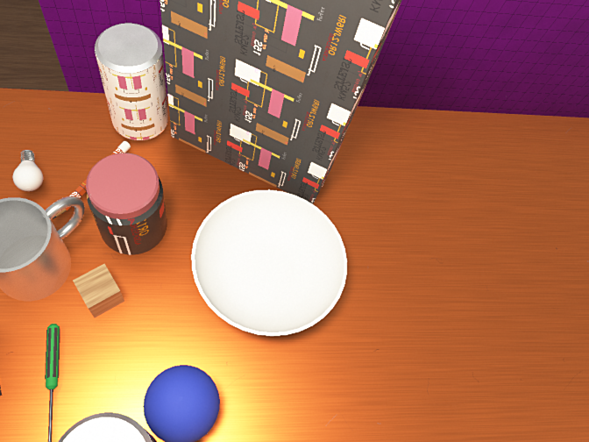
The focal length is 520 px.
Give me the range from the camera to the can @ (133,80).
~51.1 centimeters.
please estimate depth for the cube @ (99,290)
~48.7 centimeters.
Let me know the depth of the screwdriver @ (52,367).
~47.0 centimeters.
How long would a straight line from pixel (180,15) to the can @ (133,80) be?
~9.9 centimeters.
If I drew a straight line from the screwdriver @ (52,367) to the cube @ (99,290), how long would it be?
~8.1 centimeters.
In terms of distance to the camera, which is greater: pixel (535,130) or pixel (93,86)?
Pixel (93,86).
Measure the straight-line distance from pixel (535,130) to pixel (101,82).
~80.3 centimeters.
what depth is pixel (101,82) at
~104.1 centimeters.
